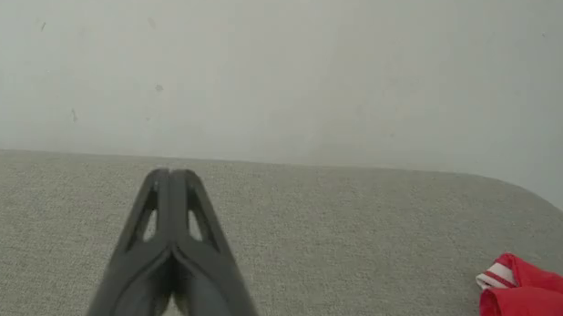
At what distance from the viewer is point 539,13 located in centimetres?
59.9

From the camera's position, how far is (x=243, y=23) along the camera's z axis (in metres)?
0.56

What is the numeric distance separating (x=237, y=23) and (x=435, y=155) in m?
0.33

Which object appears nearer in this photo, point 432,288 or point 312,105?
point 432,288

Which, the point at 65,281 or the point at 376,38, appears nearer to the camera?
the point at 65,281

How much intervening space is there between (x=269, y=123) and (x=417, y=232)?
0.28m

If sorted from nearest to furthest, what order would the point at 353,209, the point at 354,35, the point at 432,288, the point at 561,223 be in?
1. the point at 432,288
2. the point at 353,209
3. the point at 561,223
4. the point at 354,35

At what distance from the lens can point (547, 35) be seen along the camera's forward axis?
2.016ft

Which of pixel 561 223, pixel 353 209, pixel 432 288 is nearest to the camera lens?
pixel 432 288

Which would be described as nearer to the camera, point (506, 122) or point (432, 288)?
point (432, 288)

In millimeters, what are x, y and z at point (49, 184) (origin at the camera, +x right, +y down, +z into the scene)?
(-227, 28, 412)

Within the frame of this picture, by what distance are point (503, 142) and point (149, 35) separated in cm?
49.7

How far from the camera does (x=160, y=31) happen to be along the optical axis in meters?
0.56

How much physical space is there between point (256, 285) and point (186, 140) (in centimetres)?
35.3

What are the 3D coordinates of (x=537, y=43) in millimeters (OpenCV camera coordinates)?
(307, -142, 619)

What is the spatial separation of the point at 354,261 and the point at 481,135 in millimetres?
387

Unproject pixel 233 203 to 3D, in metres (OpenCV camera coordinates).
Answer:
(-0.045, 0.043, 0.423)

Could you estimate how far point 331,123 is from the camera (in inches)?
25.56

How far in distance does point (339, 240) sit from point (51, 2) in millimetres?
450

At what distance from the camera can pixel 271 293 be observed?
32.2 cm

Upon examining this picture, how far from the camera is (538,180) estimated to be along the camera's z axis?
720 millimetres

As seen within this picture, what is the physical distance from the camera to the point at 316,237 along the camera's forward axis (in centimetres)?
39.2

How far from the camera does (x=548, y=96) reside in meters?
0.66
